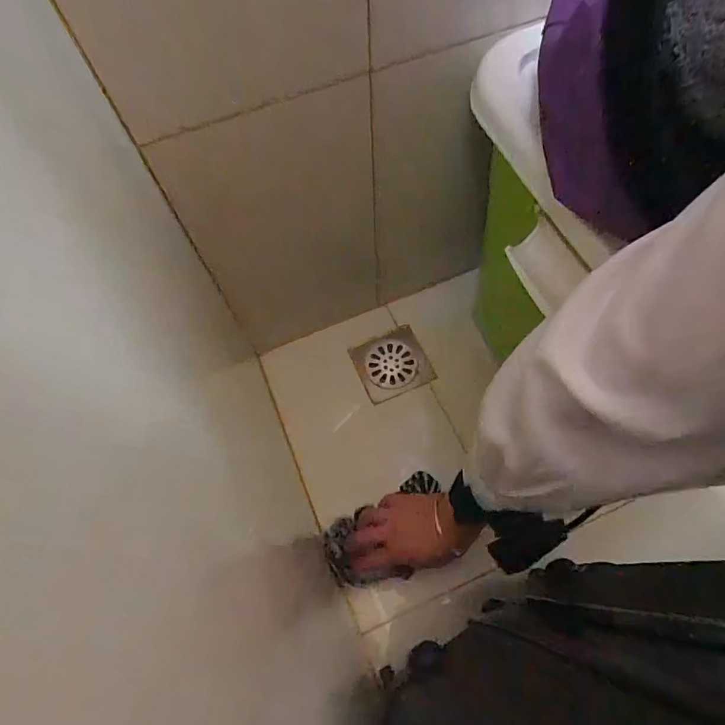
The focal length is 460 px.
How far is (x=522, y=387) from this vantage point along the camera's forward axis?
27.4 cm

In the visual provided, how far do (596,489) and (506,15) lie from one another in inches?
16.76

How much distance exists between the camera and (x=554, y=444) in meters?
0.279

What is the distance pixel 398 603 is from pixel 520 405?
0.357 metres

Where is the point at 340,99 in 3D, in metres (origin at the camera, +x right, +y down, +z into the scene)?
(-0.019, -0.232, 0.402)

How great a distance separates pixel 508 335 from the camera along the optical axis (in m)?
0.611

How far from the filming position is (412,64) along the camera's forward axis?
0.384m

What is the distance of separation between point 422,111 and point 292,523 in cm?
58.1

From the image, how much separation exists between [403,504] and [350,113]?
1.345ft

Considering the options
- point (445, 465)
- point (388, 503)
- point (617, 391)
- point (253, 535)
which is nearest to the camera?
point (617, 391)

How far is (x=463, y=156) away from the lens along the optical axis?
50.6 cm

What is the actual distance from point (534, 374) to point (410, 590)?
0.378 meters

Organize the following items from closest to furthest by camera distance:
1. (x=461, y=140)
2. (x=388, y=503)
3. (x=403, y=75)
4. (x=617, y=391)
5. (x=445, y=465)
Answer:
(x=617, y=391), (x=403, y=75), (x=461, y=140), (x=388, y=503), (x=445, y=465)

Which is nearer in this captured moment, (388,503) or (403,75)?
(403,75)

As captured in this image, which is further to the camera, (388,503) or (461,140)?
(388,503)

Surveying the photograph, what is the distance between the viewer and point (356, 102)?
16.08 inches

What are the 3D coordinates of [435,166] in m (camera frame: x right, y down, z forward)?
(0.081, -0.219, 0.510)

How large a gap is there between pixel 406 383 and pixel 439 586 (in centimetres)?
26.0

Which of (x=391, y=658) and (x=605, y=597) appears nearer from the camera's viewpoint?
(x=605, y=597)

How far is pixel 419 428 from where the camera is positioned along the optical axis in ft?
2.614

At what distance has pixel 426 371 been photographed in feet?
2.125

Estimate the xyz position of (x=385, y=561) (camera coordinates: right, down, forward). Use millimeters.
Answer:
(25, 220, 504)

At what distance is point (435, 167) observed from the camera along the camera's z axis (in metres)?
0.511
